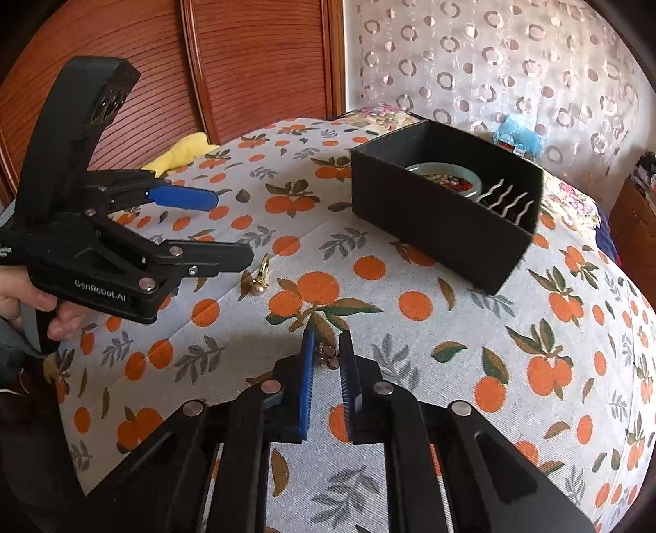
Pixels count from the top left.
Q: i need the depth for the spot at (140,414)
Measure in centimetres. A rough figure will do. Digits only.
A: 11
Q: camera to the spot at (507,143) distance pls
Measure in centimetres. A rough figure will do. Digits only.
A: 121
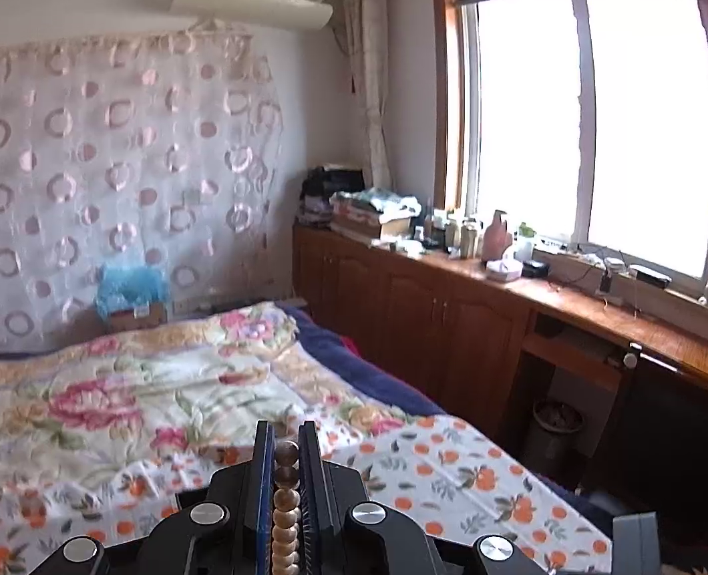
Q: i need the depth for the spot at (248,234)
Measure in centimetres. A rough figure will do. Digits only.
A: 220
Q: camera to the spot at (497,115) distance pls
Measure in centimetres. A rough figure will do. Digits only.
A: 187
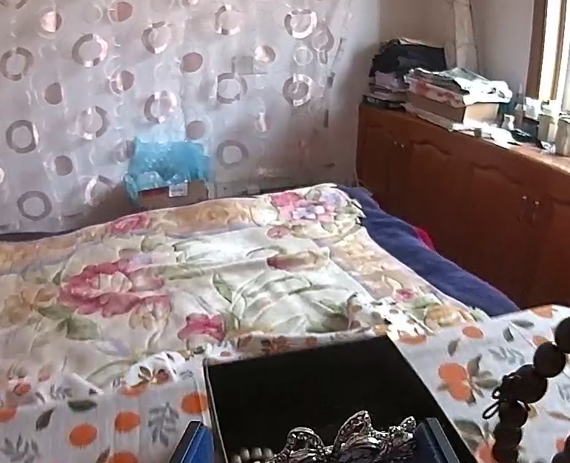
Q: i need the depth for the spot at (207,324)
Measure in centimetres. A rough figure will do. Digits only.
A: 88
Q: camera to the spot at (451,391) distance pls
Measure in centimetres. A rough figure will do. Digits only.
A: 33
